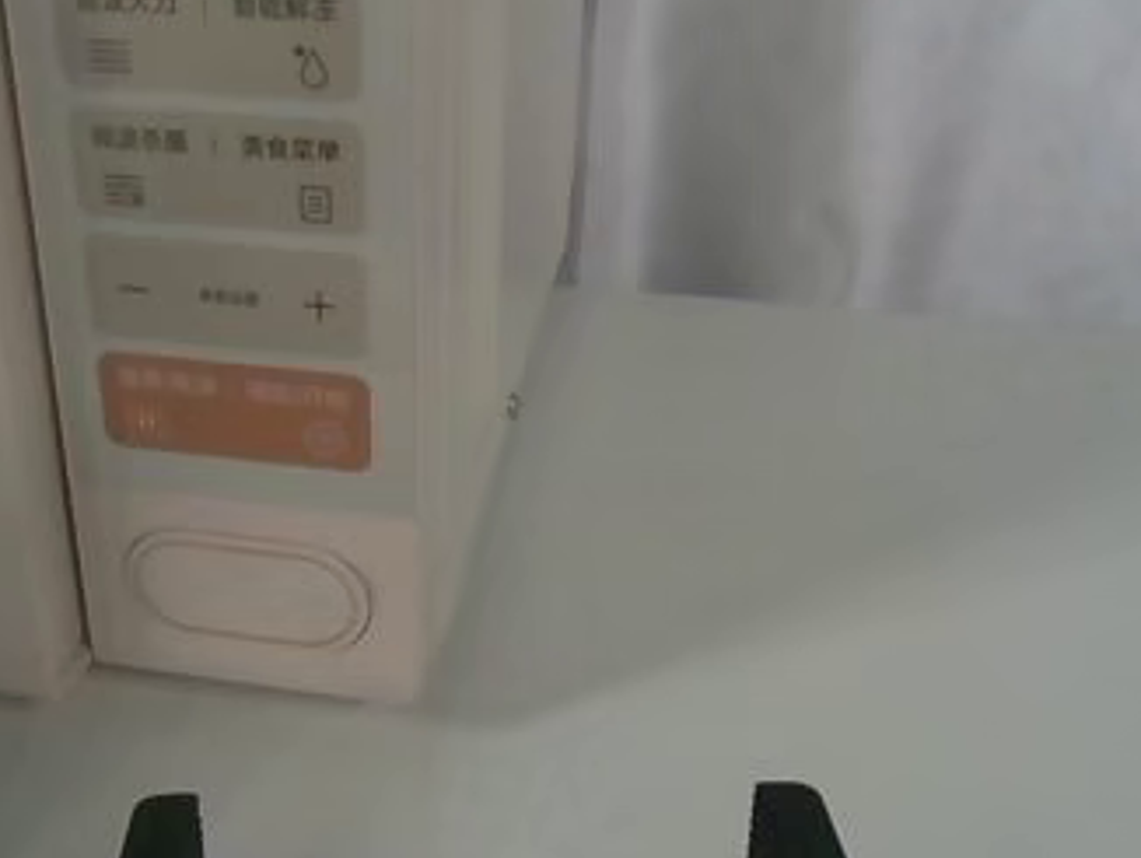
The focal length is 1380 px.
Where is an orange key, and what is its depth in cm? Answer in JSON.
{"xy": [232, 411], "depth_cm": 29.1}
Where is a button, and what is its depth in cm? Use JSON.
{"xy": [246, 586], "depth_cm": 31.4}
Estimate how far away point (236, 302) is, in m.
0.28
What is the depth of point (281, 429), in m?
0.29
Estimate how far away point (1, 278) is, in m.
0.29
